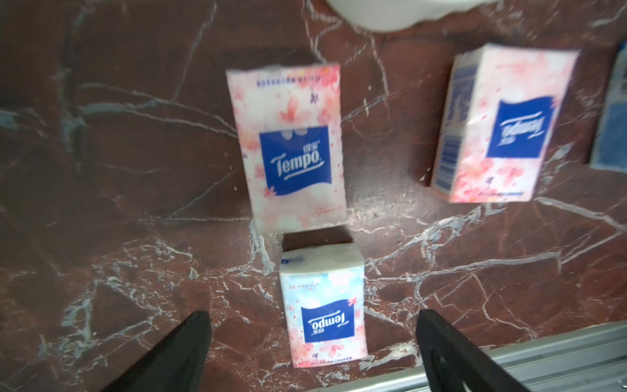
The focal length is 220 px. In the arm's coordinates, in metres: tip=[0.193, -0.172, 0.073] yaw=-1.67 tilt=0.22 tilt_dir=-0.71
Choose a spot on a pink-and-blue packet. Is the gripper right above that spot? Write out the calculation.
Pink-and-blue packet: at (324, 305)
Where the gripper would land: (305, 263)
Gap right in the image ≈ 0.011 m
Gap up in the image ≈ -0.024 m
Image right, in the arm's axes = (cos(yaw), sin(yaw)) = (cos(-1.67), sin(-1.67)) = (-0.099, -0.995)
Image up, in the arm's axes = (-sin(yaw), cos(yaw)) = (0.995, -0.099)
Move = gap right × image right + gap up × image up = 0.011 × (-0.099, -0.995) + (-0.024) × (0.995, -0.099) = (-0.025, -0.009) m
New position = tip + move = (0.193, -0.172) + (-0.025, -0.009) = (0.168, -0.181) m
Distance to move = √((-0.025)² + (-0.009)²) = 0.027 m
Lined up (within 0.02 m)? 0.027 ≥ 0.02, so no
